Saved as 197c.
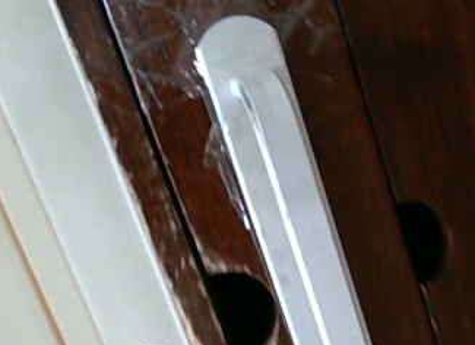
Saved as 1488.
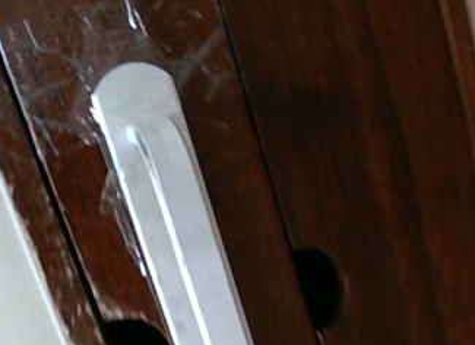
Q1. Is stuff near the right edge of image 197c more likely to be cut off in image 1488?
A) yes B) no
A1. B

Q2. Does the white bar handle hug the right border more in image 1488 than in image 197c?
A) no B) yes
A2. A

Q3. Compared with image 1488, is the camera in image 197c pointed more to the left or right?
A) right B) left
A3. B

